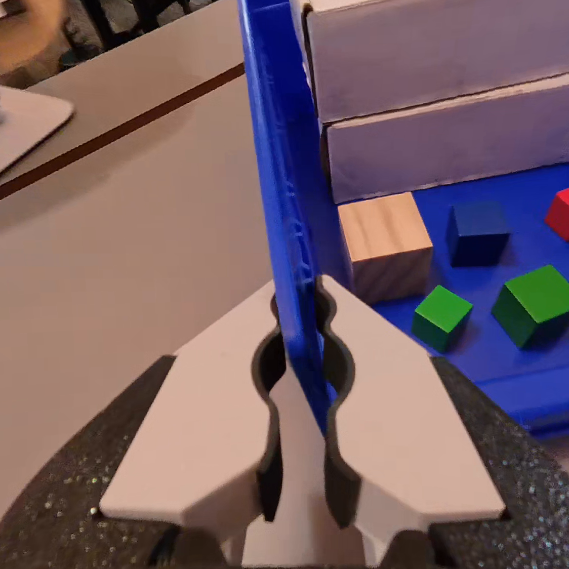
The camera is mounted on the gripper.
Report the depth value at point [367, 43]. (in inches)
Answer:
8
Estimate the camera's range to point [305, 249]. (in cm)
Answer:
16
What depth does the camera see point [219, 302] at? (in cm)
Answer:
25
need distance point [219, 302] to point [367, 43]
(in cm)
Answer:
15
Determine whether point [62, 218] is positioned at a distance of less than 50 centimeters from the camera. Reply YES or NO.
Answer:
YES.
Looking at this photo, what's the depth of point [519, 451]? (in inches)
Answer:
3
